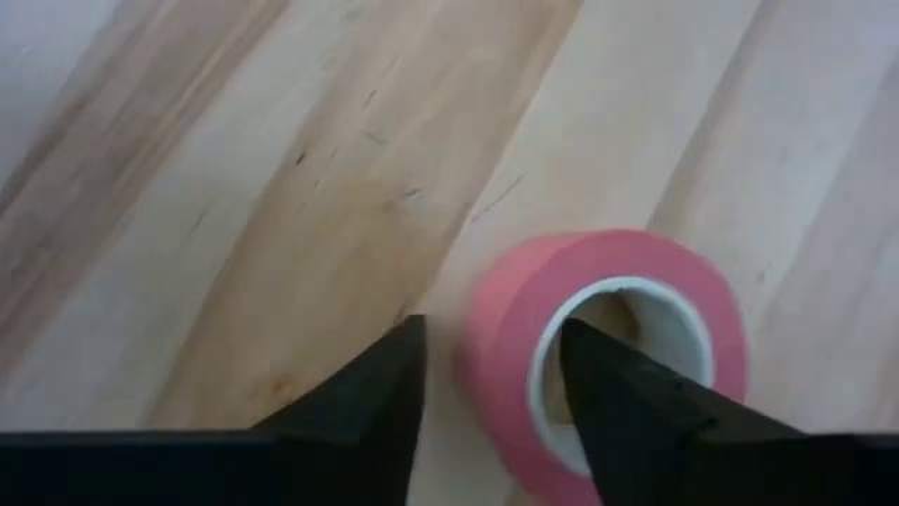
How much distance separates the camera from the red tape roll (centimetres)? The camera is 9.5cm from the red tape roll.
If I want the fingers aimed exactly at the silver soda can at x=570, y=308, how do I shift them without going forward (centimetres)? There isn't a silver soda can in this view.
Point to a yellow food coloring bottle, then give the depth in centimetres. This image doesn't seem to have a yellow food coloring bottle in it.
